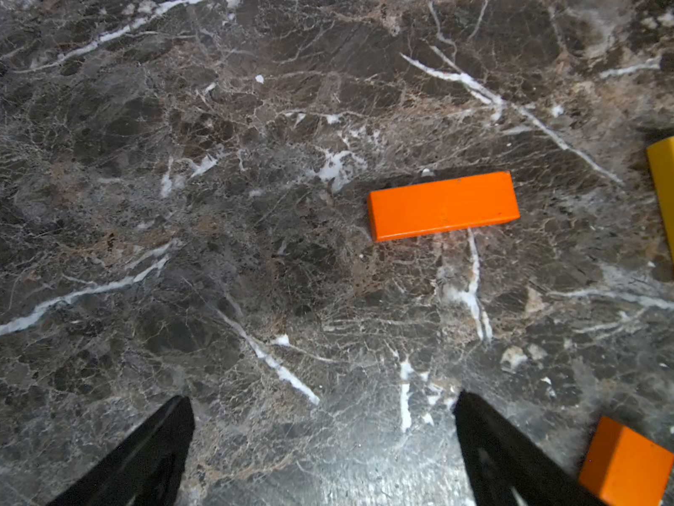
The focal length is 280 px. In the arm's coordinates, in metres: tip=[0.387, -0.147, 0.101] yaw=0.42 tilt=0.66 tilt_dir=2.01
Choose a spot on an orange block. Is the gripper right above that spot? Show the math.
Orange block: at (442, 206)
Going straight down, the gripper lands at: (322, 358)
Gap right in the picture: about 0.076 m
Gap up in the picture: about 0.087 m
Picture right, in the arm's axes = (cos(yaw), sin(yaw)) = (cos(0.42), sin(0.42)) = (0.913, 0.408)
Picture up, in the arm's axes = (-sin(yaw), cos(yaw)) = (-0.408, 0.913)
Move = gap right * picture right + gap up * picture up = 0.076 * (0.913, 0.408) + 0.087 * (-0.408, 0.913) = (0.034, 0.110) m
Target = tip + move = (0.387, -0.147) + (0.034, 0.110) = (0.421, -0.037) m
Distance to move = sqrt(0.034^2 + 0.110^2) = 0.115 m
Lined up (within 0.02 m)? 0.115 >= 0.02, so no
